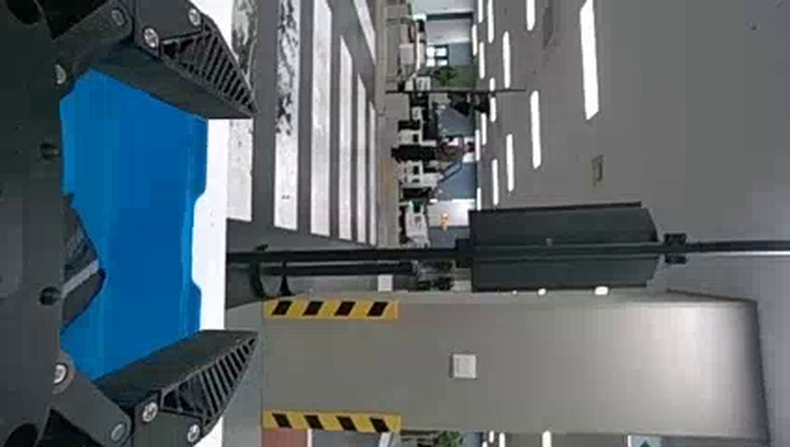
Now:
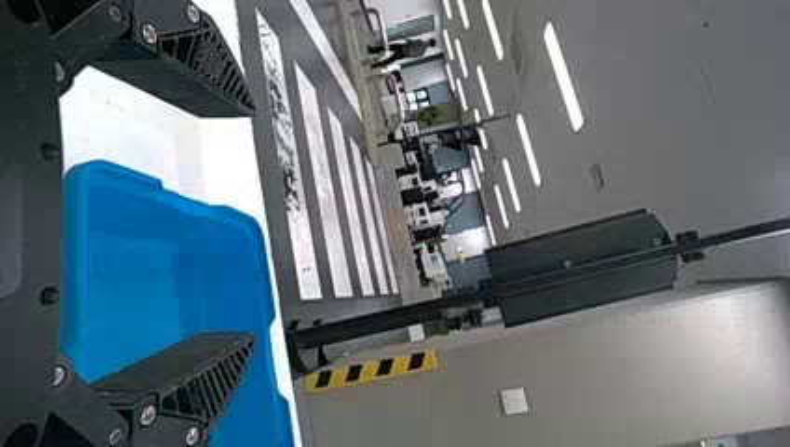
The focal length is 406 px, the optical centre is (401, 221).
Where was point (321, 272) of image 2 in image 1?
[300, 205]
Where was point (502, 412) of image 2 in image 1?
[449, 374]
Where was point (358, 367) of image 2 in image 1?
[319, 303]
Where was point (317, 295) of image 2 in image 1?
[292, 225]
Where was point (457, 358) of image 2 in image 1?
[418, 314]
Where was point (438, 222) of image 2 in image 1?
[430, 184]
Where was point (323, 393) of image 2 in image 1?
[279, 321]
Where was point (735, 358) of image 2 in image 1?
[684, 366]
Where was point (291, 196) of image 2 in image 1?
[284, 118]
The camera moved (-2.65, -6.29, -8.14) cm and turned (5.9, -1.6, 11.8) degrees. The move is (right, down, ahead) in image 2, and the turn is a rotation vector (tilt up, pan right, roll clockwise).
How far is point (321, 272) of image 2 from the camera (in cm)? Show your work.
Match in image 1: (300, 205)
Lens distortion: small
With the camera's turn undone = (300, 205) rotated by (-5.9, 1.6, -11.8) degrees = (315, 266)
Disparity in x = 315 - 321 = -6 px, too small to triangulate
Depth by eye: about 317.0 cm
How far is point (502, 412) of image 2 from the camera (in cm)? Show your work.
Match in image 1: (449, 374)
Lens distortion: small
With the camera's turn undone = (449, 374) rotated by (-5.9, 1.6, -11.8) degrees = (499, 409)
Disparity in x = 499 - 502 = -3 px, too small to triangulate
Depth by eye: about 221.0 cm
